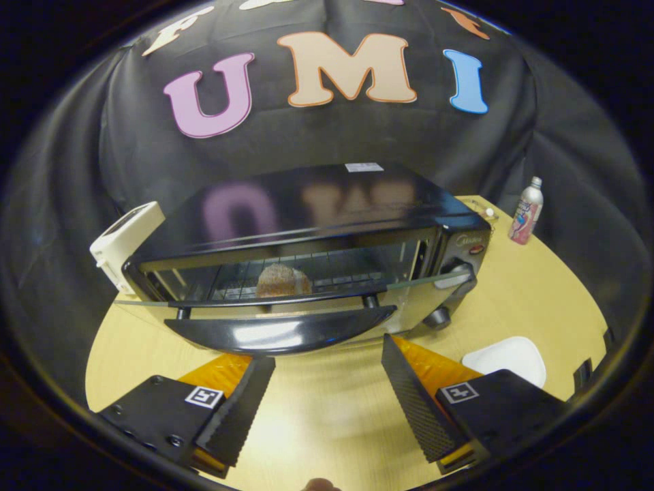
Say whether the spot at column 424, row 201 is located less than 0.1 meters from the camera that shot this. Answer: No.
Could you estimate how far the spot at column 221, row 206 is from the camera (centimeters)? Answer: Roughly 21.4 centimeters.
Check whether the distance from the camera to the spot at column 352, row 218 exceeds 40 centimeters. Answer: No.
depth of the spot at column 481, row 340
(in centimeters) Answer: Roughly 23.7 centimeters.
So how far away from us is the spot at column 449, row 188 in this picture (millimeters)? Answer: Roughly 661 millimeters.
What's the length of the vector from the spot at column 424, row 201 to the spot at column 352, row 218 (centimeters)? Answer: Roughly 7.2 centimeters.
